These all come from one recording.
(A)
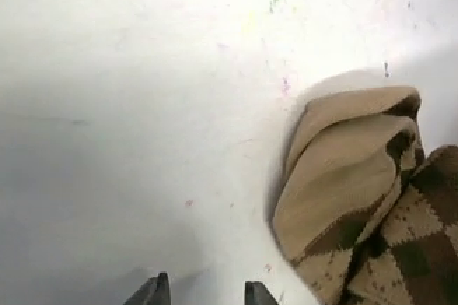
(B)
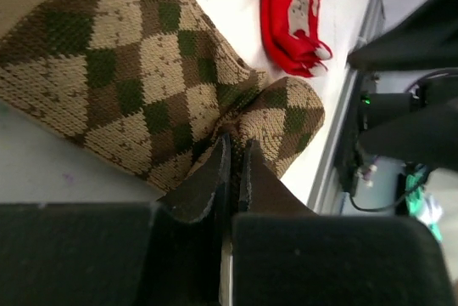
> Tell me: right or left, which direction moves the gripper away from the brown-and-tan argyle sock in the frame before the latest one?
left
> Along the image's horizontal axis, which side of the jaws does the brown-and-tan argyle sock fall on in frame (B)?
left
